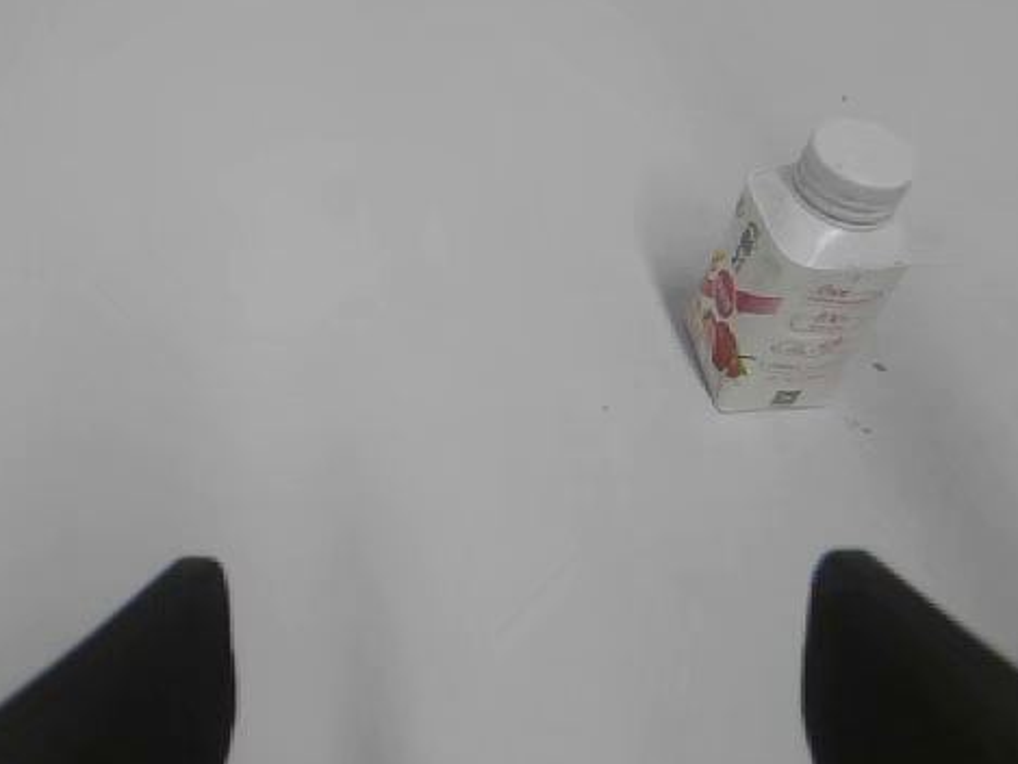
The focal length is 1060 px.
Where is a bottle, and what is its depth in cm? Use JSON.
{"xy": [797, 294], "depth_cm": 37.4}
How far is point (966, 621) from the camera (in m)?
0.38
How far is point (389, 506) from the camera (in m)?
0.40
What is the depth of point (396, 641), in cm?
36.2
